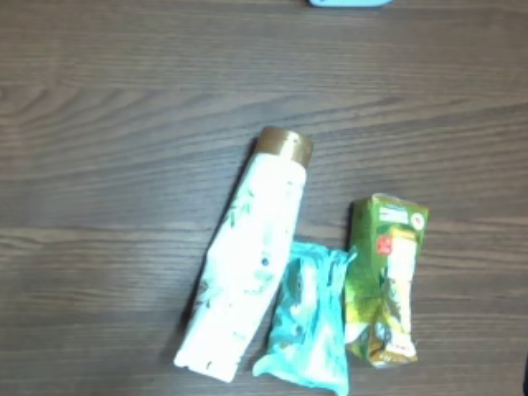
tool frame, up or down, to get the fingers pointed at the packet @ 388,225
Down
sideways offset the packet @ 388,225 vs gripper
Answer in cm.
Right 13 cm
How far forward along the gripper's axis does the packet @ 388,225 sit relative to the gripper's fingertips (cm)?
31 cm
